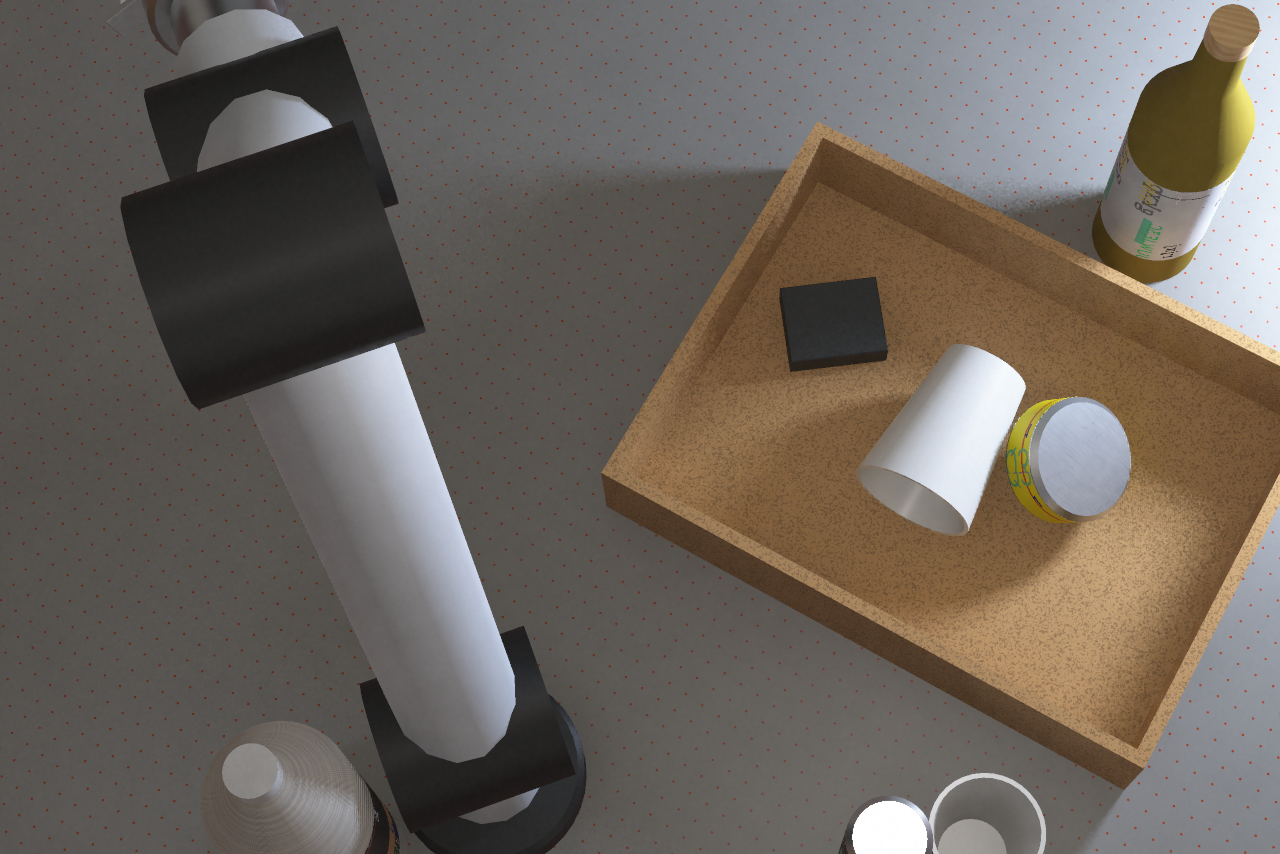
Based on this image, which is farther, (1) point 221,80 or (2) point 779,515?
(2) point 779,515

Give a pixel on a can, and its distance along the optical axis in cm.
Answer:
(1068, 460), 151.0 cm

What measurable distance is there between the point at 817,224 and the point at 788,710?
1.180 ft

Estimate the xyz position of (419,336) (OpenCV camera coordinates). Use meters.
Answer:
(-0.159, -0.065, 1.620)

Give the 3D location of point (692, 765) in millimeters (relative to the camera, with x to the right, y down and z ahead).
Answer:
(35, 227, 1509)

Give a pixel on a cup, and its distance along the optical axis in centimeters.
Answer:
(945, 441), 149.1 centimeters

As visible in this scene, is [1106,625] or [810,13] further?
[810,13]

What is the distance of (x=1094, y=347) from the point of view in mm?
1596

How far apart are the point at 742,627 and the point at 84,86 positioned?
64.8cm

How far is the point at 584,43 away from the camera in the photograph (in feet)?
5.561

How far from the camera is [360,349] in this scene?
3.197 feet

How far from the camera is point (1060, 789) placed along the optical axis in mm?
1496

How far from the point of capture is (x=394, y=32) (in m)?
1.704

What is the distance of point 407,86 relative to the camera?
5.538ft

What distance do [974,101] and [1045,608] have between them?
0.390 meters

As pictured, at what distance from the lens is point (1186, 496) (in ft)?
5.110

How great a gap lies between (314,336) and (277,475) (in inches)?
25.75

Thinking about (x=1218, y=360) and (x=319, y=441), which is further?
(x=1218, y=360)

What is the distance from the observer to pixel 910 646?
4.812 ft
